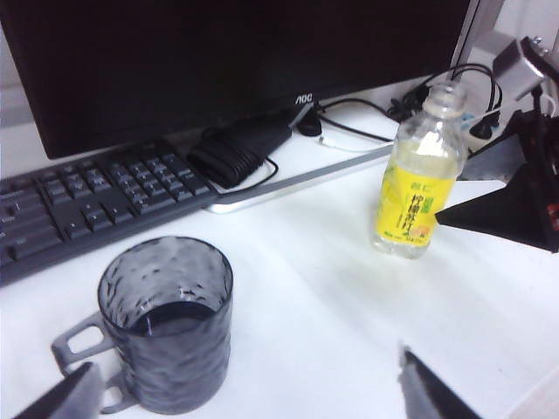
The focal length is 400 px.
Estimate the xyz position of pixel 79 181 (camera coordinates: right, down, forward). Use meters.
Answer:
(-0.215, -0.030, 0.412)

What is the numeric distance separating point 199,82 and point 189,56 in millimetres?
27

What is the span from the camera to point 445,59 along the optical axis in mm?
569

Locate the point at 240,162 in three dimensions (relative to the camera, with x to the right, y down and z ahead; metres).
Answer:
(-0.054, -0.056, 0.461)

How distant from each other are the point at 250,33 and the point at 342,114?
0.292 meters

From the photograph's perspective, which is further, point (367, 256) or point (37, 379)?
point (367, 256)

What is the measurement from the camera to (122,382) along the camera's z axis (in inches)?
10.70

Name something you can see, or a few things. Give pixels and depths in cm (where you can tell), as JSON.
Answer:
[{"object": "power brick", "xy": [240, 148], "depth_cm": 47.2}, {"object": "cup", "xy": [165, 328]}]

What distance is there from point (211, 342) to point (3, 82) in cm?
33.4

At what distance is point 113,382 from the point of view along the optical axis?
27.2 cm

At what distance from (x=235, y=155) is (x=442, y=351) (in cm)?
29.2

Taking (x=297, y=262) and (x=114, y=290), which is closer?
(x=114, y=290)

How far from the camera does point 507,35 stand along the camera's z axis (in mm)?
734

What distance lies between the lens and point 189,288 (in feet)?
0.947

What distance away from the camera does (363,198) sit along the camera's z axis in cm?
47.5

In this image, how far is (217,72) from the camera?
0.380m

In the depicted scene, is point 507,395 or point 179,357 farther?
point 507,395

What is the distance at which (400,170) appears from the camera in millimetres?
331
